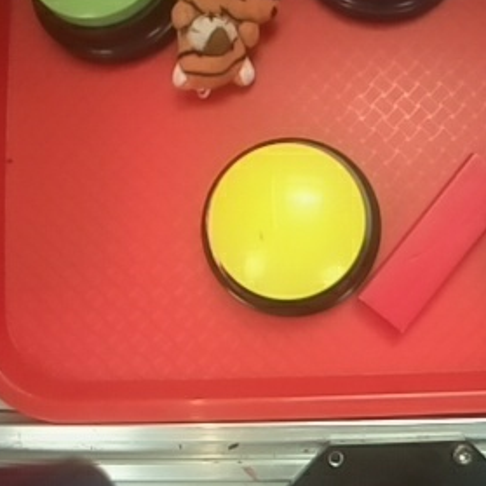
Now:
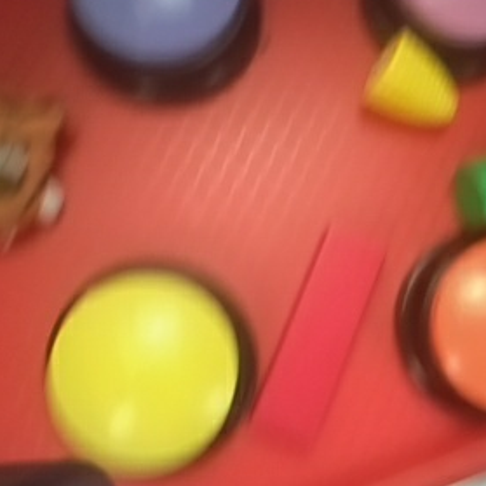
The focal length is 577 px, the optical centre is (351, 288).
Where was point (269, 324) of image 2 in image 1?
[394, 224]
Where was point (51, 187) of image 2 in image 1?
[250, 61]
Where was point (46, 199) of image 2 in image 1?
[243, 69]
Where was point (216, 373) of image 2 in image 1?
[340, 250]
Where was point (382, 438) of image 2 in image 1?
[464, 357]
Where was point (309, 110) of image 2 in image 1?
[480, 55]
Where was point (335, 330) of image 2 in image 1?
[451, 246]
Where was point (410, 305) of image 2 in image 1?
out of view
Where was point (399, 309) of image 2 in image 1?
out of view
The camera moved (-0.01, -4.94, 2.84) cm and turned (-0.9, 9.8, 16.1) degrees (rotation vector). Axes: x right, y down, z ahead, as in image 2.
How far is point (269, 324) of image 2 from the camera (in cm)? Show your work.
In image 1: (394, 224)
Lens distortion: small
Without the rotation = (394, 224) rotated by (0.9, -9.8, -16.1) degrees = (275, 219)
Parallax in y = 219 - 324 = -105 px
Pixels from centre = 219 - 288 = -69 px
Depth = (focal length · move down - pixels from centre · move ahead) / parallax = (577 · (-4.94) - (-69) · 2.84) / (-105) = (-2850.38 - (-195.96)) / (-105) = -2654.42 / (-105) = 25.3 cm
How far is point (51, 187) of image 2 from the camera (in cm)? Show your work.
In image 1: (250, 61)
Lens distortion: too large to triangulate
Depth ≈ 24.2 cm
